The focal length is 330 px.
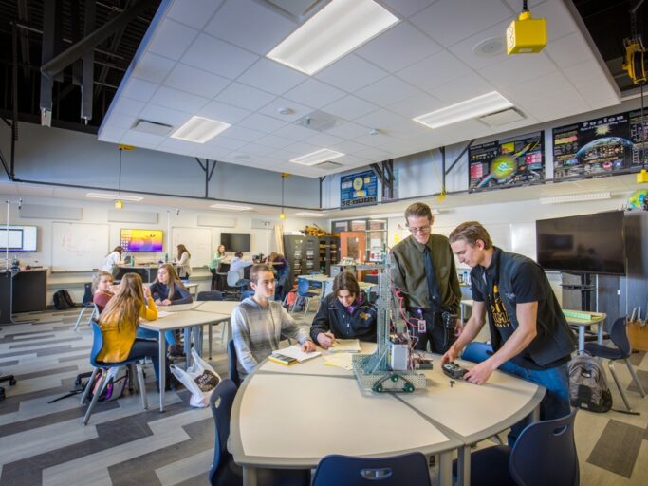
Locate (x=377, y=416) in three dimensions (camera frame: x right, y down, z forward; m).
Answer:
(0.21, 0.69, 1.33)

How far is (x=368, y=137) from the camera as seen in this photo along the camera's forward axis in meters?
5.10

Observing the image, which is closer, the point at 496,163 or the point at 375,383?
the point at 375,383

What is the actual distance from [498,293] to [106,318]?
3025 mm

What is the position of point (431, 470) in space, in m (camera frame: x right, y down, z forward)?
(0.71, 1.50, 2.21)

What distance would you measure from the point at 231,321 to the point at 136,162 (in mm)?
6299

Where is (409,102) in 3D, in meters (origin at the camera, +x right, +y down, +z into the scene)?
(0.99, -1.63, 3.87)

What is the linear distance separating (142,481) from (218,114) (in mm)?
3815

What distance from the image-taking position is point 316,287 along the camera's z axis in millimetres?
7791

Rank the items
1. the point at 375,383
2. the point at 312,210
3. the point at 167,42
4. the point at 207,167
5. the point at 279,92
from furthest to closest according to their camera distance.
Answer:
the point at 312,210 → the point at 207,167 → the point at 279,92 → the point at 167,42 → the point at 375,383

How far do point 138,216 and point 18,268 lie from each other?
2.69m

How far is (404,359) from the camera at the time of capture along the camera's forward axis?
1585 mm

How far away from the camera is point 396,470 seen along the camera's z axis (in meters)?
0.98

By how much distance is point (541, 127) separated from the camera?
219 inches

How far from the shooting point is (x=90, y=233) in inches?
313

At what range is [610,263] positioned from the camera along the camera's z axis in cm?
467

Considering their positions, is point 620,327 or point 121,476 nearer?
point 121,476

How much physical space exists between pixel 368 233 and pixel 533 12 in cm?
853

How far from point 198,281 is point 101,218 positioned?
9.78ft

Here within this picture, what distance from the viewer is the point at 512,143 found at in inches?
232

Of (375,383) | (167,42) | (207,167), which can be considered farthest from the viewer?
(207,167)

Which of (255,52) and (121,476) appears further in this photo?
(255,52)

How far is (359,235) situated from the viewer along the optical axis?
11.0 metres
